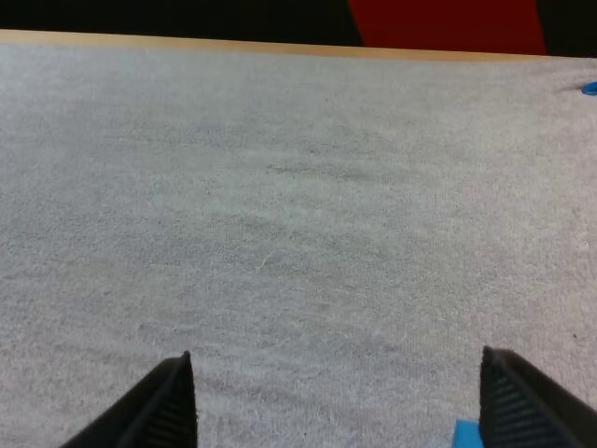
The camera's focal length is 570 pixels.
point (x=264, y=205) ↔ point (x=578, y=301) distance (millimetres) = 258
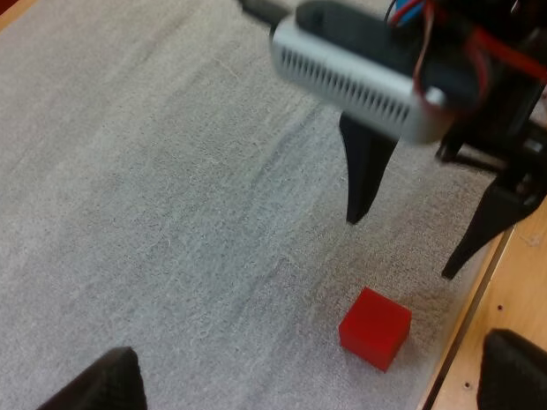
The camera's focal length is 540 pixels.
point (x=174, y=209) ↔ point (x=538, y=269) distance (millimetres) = 322
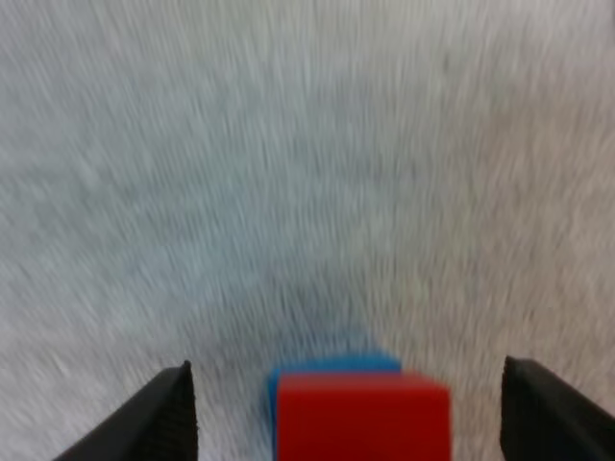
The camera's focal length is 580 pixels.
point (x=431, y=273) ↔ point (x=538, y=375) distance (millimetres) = 115
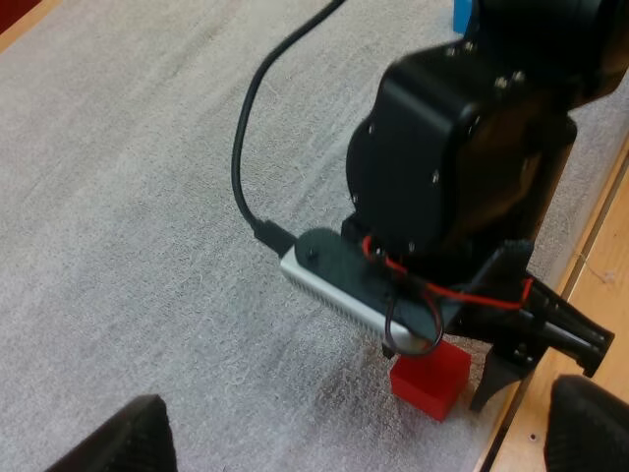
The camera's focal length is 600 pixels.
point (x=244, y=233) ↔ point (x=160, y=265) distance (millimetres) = 75
